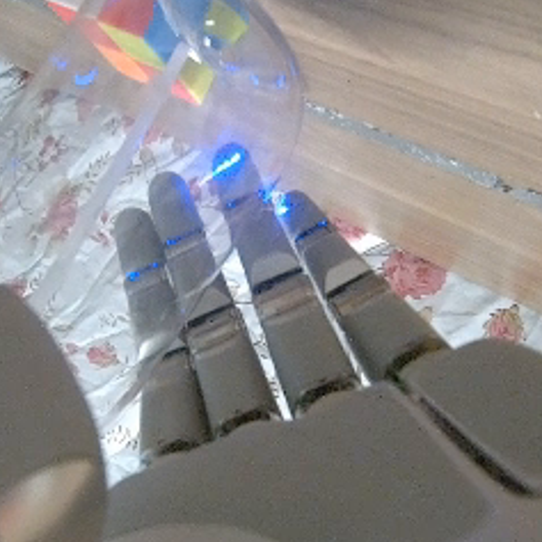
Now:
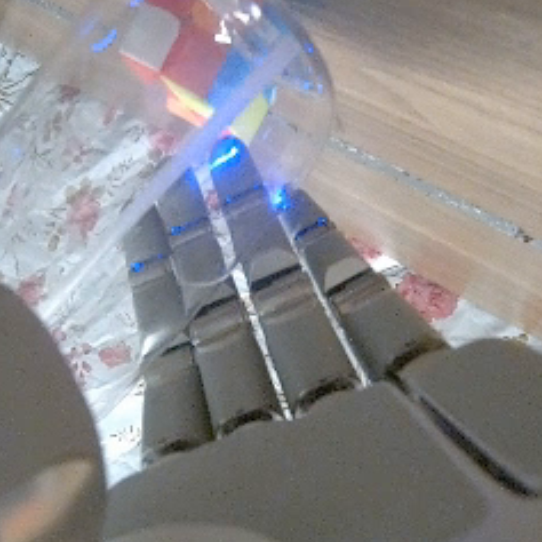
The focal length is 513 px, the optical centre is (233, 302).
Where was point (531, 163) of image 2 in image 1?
[502, 92]
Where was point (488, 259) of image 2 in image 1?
[470, 221]
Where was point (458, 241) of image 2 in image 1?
[439, 203]
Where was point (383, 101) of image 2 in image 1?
[342, 42]
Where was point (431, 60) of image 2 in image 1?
out of view
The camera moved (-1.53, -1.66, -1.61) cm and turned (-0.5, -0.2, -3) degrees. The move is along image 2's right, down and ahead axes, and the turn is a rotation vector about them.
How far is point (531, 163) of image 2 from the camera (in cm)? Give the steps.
In image 1: (502, 92)
Lens distortion: small, but non-square pixels can throw off triangulation
Depth by eye ≈ 20.7 cm
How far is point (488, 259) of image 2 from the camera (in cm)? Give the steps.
In image 1: (470, 221)
Lens distortion: small, but non-square pixels can throw off triangulation
Depth by eye ≈ 35.4 cm
